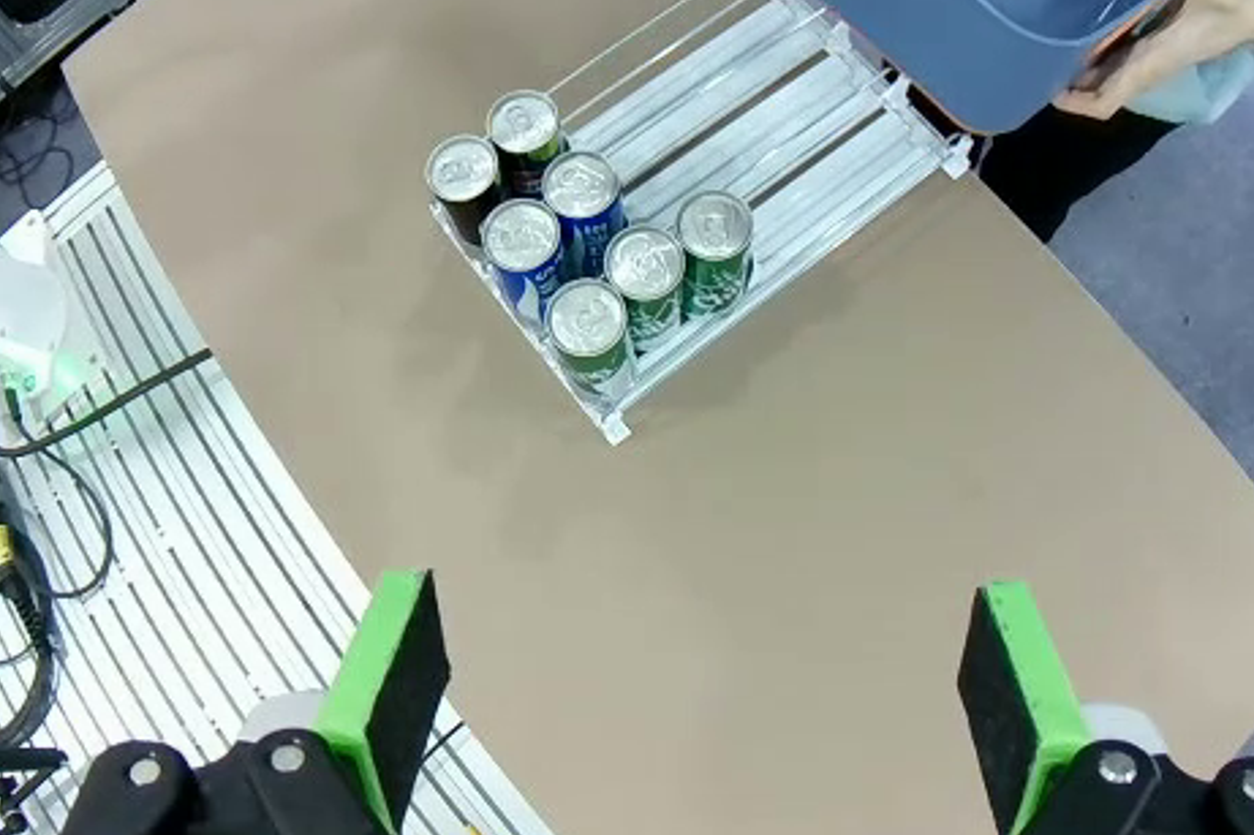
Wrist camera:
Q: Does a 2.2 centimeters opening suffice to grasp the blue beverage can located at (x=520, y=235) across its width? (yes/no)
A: No
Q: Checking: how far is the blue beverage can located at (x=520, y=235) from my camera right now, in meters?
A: 0.633 meters
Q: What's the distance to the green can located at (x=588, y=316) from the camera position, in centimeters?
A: 61.7 centimeters
